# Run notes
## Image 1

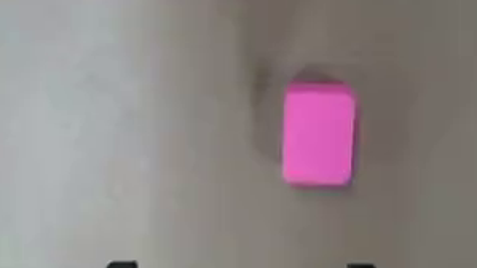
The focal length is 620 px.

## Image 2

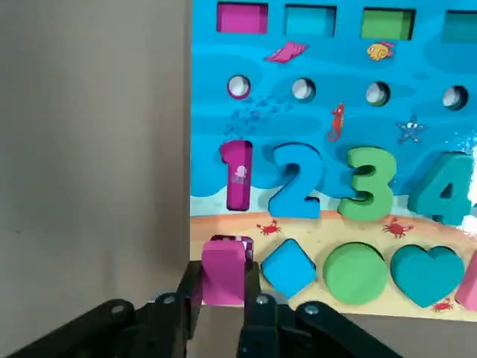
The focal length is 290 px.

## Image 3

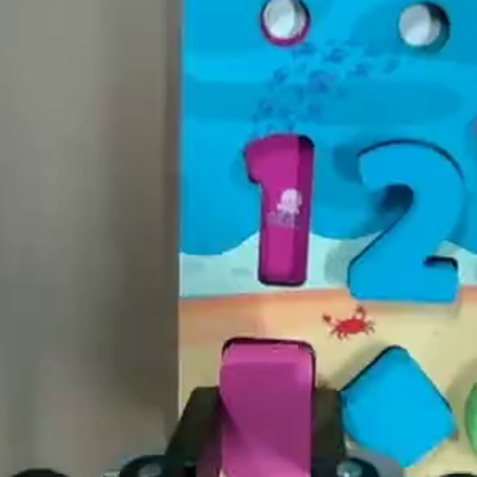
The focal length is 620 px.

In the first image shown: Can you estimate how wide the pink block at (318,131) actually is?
Roughly 0.9in.
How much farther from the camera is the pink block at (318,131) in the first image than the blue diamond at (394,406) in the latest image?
1.6in.
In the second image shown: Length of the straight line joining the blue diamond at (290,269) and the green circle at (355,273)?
Roughly 1.5in.
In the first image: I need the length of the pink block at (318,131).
Roughly 1.4in.
